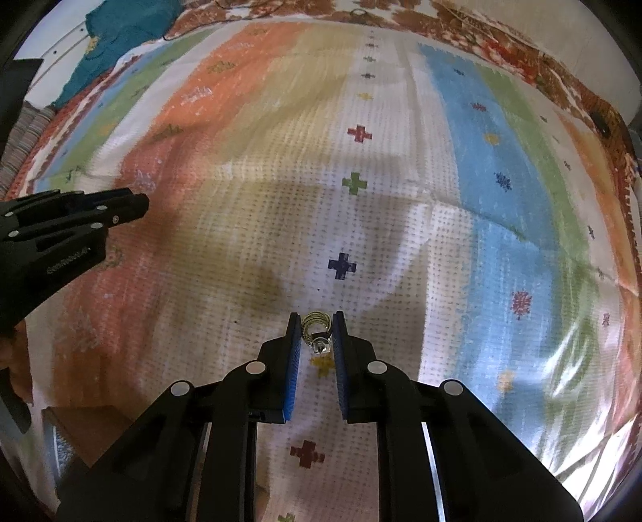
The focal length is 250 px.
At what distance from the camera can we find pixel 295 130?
0.587ft

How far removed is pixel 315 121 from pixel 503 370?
24.0 centimetres

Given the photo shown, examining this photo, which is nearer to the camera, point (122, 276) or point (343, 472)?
point (343, 472)

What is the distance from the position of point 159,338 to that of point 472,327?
202mm

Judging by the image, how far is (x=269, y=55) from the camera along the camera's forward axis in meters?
0.235

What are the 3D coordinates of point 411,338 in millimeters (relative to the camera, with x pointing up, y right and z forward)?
(-43, 52, 129)

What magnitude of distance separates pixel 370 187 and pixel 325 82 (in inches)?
5.81

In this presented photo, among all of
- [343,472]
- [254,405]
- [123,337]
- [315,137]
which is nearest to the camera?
[254,405]

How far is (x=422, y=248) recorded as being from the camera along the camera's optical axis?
0.477ft

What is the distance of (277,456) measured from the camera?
0.110 metres

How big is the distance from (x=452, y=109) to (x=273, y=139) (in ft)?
0.639

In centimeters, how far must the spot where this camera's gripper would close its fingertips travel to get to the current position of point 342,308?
1.8

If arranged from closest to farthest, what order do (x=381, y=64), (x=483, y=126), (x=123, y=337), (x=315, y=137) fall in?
(x=123, y=337) → (x=315, y=137) → (x=483, y=126) → (x=381, y=64)

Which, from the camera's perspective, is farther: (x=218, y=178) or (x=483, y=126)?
(x=483, y=126)

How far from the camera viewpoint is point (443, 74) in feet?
0.772

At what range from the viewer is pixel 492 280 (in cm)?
13.9

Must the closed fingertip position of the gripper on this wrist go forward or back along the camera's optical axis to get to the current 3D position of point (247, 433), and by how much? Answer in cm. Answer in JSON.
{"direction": "back", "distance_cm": 7.2}

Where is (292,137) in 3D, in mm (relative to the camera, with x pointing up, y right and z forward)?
(98, -22, 176)

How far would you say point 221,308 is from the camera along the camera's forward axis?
0.138m

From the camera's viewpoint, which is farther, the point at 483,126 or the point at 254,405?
the point at 483,126

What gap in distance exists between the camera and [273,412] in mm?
64

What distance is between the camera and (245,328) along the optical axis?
135 millimetres

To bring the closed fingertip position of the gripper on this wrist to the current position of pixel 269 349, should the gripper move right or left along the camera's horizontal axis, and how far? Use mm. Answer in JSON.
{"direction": "left", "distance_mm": 21}

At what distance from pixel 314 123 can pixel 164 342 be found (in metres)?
0.199

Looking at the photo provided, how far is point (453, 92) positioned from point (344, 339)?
31.2 cm

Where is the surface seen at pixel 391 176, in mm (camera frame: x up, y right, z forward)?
(60, 50, 161)

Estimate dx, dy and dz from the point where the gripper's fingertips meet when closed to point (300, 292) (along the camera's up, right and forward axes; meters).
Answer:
(0.019, -0.013, 0.012)
